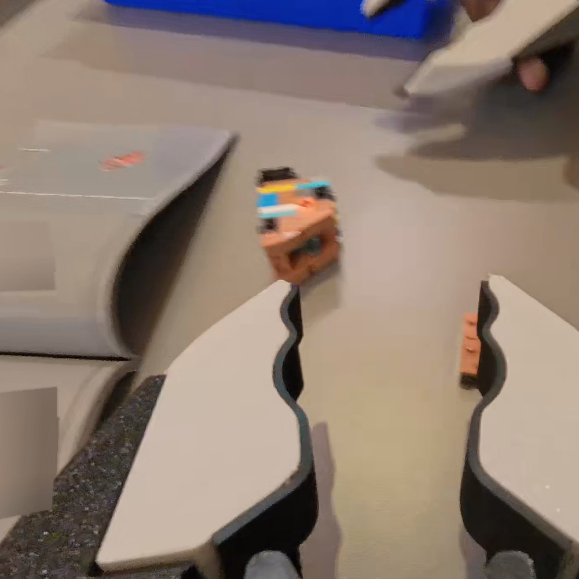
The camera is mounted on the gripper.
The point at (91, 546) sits 0.07 meters from the camera.
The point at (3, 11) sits 0.46 meters from the camera.
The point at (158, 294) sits 0.25 meters from the camera.
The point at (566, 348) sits 0.09 meters from the camera.
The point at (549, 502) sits 0.06 meters from the camera.
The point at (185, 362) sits 0.10 meters from the camera.
